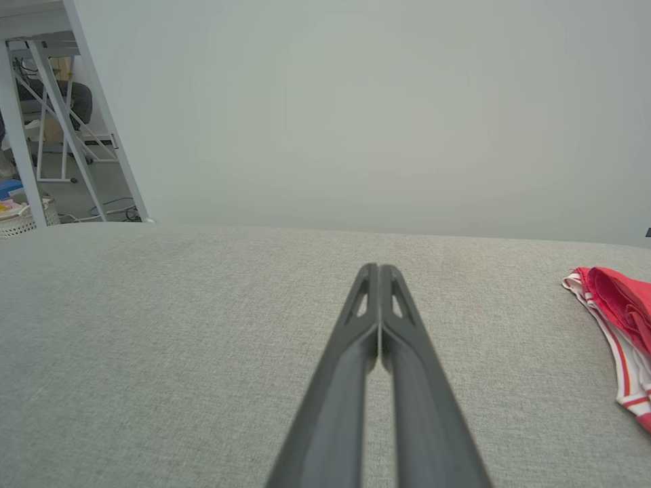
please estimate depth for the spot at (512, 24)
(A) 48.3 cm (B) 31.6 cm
A
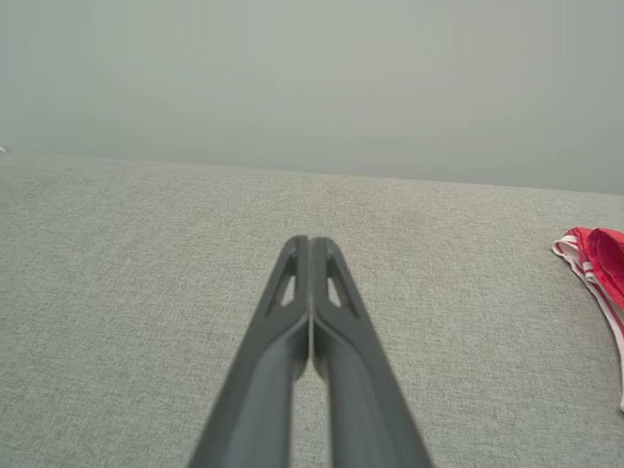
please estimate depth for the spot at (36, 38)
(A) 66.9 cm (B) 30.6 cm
A
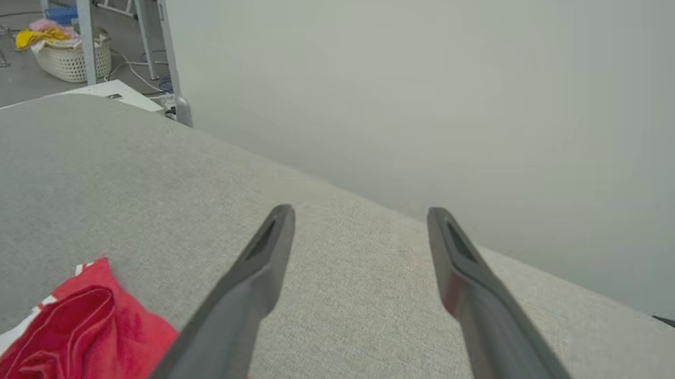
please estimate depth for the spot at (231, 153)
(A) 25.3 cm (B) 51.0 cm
B
